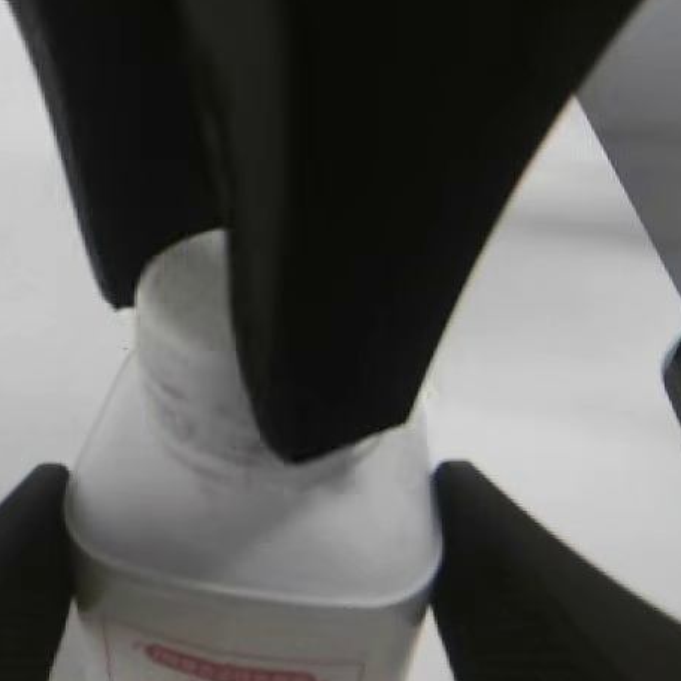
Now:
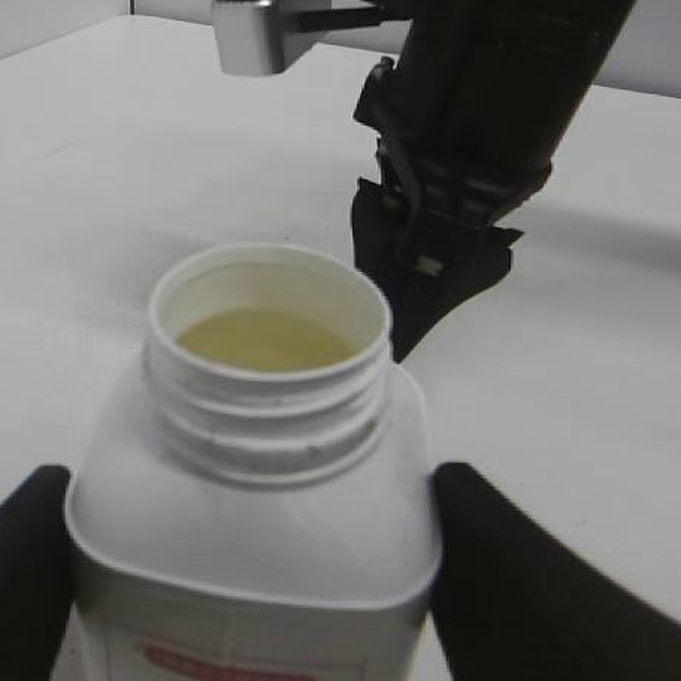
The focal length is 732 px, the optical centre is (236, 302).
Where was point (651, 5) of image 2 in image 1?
out of view
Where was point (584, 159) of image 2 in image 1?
hidden
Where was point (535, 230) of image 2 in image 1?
hidden
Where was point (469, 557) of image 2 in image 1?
on the gripper
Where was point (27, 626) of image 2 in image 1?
on the gripper
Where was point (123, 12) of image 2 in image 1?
out of view
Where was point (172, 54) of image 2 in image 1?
out of view
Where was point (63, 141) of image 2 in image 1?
out of view
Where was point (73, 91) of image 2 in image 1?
out of view
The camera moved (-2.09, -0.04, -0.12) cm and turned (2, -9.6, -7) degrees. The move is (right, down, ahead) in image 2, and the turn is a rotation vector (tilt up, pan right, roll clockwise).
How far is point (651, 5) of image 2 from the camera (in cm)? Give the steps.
Same point in image 1: out of view, so can't triangulate
Depth: about 56.3 cm
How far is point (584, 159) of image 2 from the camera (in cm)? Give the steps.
Same point in image 1: hidden, so can't triangulate
Depth: about 46.6 cm
